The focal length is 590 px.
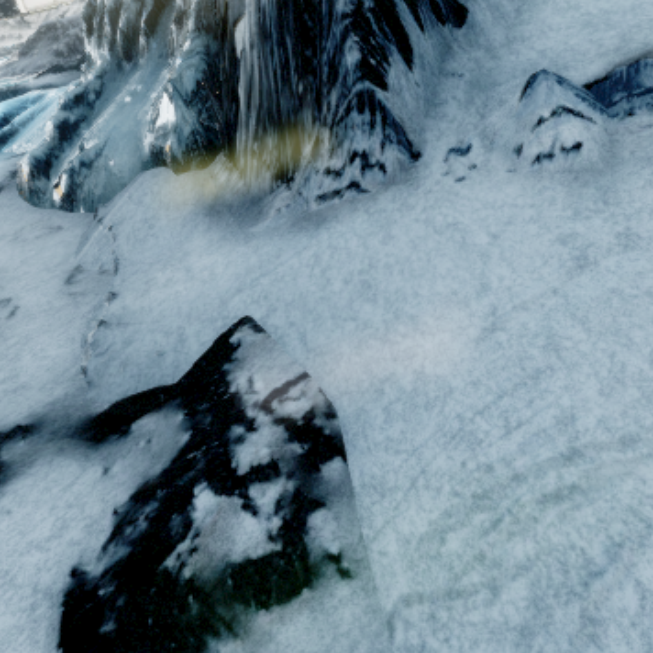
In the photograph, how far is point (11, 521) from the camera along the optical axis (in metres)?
3.88

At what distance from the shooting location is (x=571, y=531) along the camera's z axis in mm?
2863

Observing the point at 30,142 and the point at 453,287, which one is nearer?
the point at 453,287

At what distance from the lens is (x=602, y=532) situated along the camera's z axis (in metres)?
2.80

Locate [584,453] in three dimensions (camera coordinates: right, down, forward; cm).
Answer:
(125, 60, 306)

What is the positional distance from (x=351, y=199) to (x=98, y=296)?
10.6 ft

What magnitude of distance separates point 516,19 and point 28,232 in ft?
23.7

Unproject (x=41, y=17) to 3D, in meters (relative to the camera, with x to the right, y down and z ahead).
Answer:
(-17.83, -19.31, 33.47)

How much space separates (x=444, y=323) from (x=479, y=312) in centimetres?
23

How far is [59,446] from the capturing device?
4438mm

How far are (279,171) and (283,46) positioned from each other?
128 centimetres

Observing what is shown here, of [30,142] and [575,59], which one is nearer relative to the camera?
[575,59]

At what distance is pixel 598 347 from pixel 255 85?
442 cm

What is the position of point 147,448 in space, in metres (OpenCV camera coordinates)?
(-1.23, 0.81, 4.08)

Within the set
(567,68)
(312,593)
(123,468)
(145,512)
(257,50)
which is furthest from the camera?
(257,50)

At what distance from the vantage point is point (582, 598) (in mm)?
2717

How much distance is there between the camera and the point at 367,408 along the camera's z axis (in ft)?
12.4

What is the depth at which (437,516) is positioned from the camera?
3.23 metres

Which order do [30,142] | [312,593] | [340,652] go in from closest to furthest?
[340,652], [312,593], [30,142]

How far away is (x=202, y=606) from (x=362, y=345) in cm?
182

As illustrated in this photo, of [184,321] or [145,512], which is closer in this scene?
[145,512]

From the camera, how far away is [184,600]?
3186 millimetres

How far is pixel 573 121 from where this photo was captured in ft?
14.2
